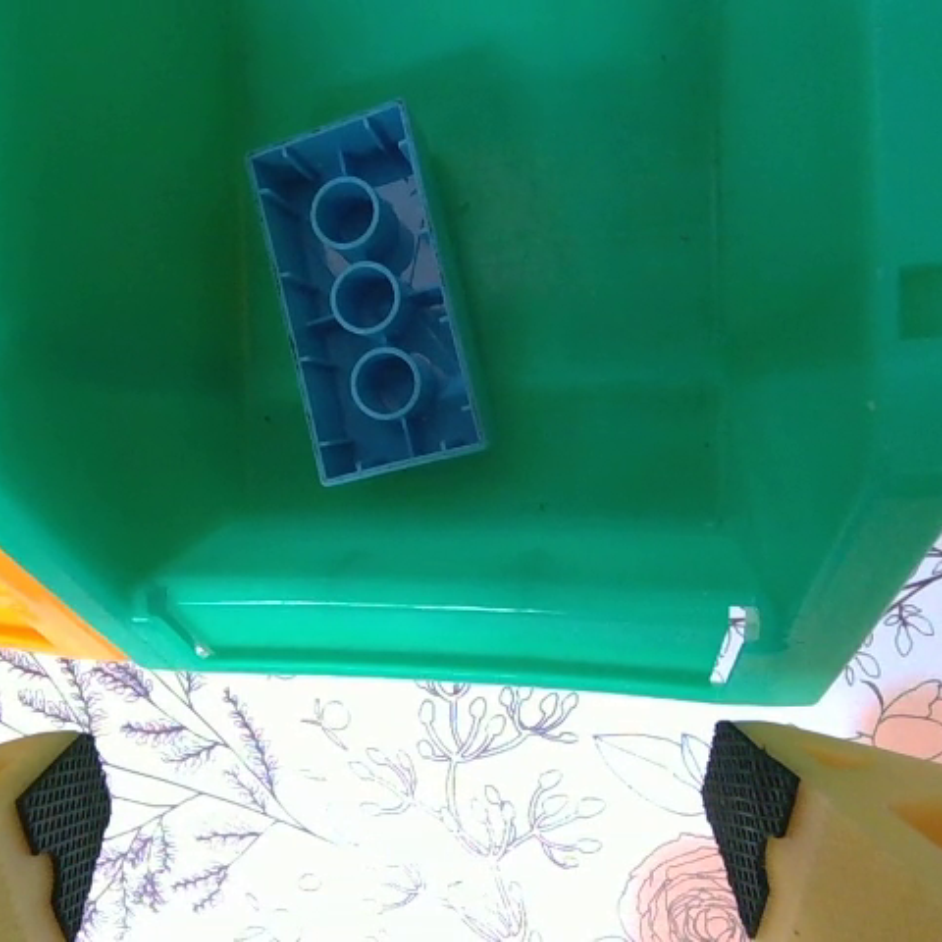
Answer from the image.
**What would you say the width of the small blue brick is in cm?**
3.0

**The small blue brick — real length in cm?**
6.3

